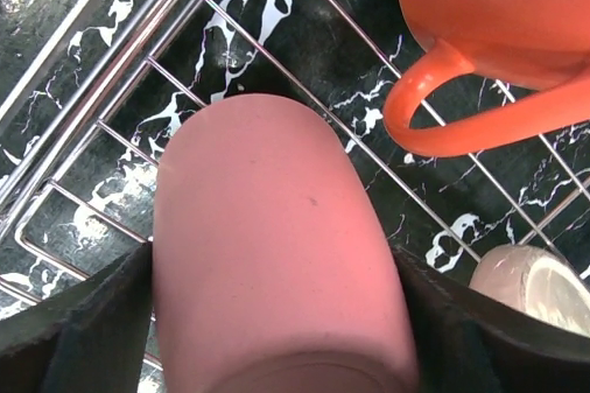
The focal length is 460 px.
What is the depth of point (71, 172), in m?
0.199
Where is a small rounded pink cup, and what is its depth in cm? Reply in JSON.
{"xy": [286, 341], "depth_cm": 8.9}
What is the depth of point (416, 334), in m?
0.113
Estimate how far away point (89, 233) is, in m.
0.211
